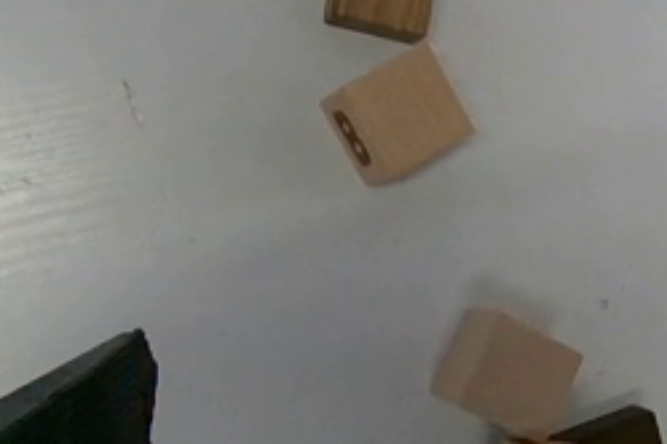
Query: Would pulling the light tan block at (510, 373) to the left bring it closer to the centre of the photo? Return JSON.
Result: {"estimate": "yes"}
Query: Suppose the light tan block at (510, 373) gets bumped leftward in the photo. Does that move it toward the centre? Return JSON.
Result: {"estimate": "yes"}
